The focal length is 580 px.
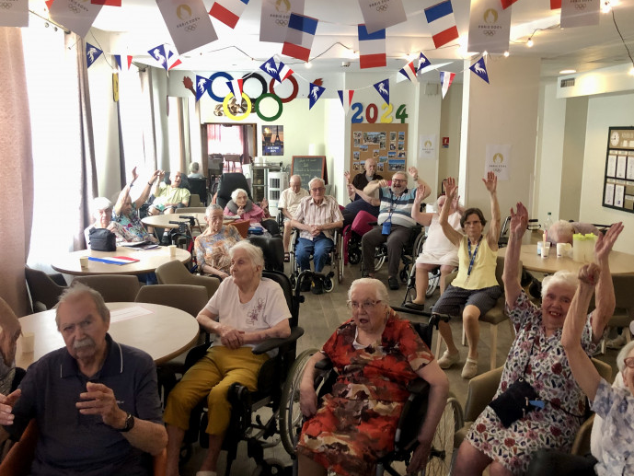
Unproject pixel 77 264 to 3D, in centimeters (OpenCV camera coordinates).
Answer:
(-179, 20, 429)

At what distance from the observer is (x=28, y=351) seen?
2.49 metres

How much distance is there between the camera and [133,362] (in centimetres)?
202

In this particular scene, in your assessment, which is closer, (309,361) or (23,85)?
(309,361)

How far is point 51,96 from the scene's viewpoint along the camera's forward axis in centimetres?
542

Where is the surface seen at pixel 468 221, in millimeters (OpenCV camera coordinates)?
(1146, -125, 4383)

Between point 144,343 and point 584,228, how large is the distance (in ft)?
13.0

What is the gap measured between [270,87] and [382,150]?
2.84 metres

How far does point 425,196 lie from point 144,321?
3.68 m

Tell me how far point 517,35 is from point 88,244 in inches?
186

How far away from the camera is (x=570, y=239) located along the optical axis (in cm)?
496

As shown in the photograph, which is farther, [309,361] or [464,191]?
[464,191]

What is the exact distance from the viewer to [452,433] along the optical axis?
2.78 m

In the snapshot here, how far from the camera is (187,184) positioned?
381 inches

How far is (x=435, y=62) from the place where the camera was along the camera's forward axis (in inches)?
312

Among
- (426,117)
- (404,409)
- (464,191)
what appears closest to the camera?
(404,409)

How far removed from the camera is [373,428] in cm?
232

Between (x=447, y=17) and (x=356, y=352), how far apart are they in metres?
4.02

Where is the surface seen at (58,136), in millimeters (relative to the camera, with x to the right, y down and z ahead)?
(-2494, -976, 5540)

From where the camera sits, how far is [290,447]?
277cm

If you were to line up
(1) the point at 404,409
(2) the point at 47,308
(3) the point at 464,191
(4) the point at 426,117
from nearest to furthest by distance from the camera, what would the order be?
(1) the point at 404,409, (2) the point at 47,308, (3) the point at 464,191, (4) the point at 426,117

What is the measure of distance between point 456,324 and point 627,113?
579cm

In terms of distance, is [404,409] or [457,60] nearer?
[404,409]
